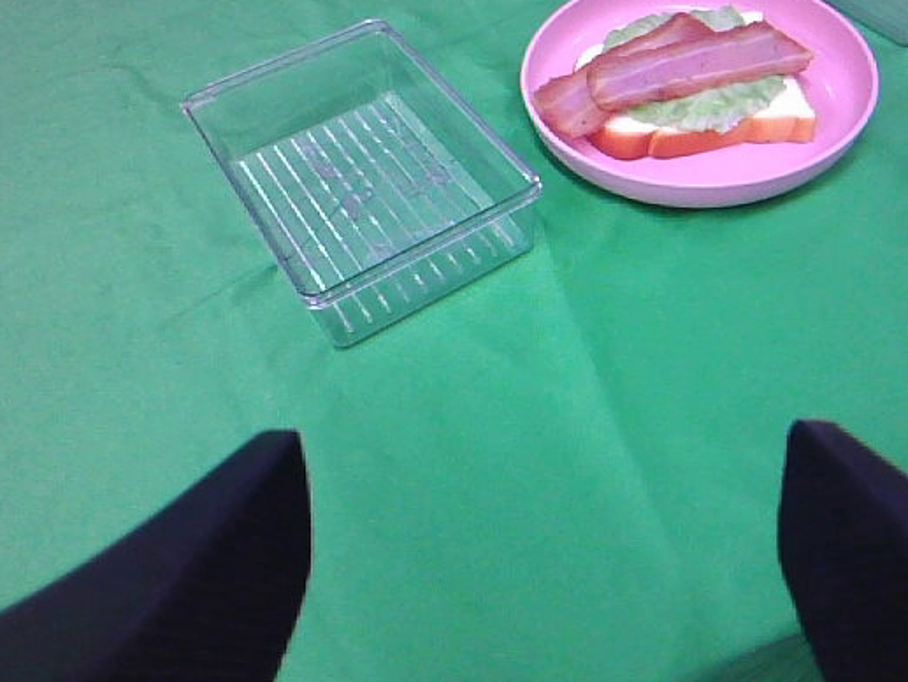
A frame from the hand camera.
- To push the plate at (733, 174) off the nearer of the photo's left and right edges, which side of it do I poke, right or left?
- Left
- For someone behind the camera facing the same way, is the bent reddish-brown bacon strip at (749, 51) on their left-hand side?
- No
